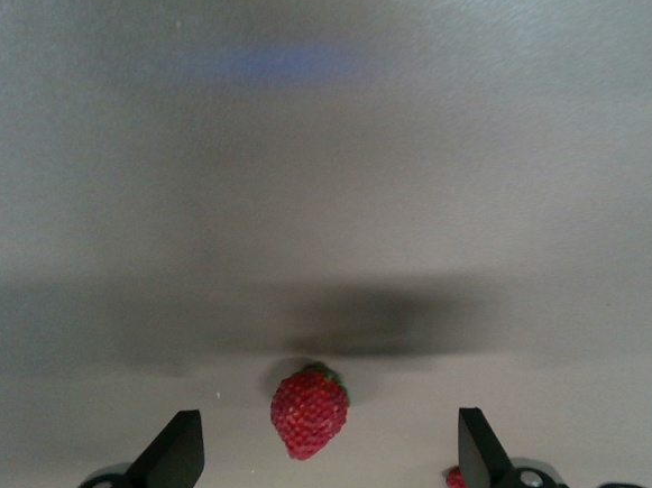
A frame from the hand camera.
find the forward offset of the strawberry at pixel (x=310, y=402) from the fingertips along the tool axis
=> 0.7 cm.
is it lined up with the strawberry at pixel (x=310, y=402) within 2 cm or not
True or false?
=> True.
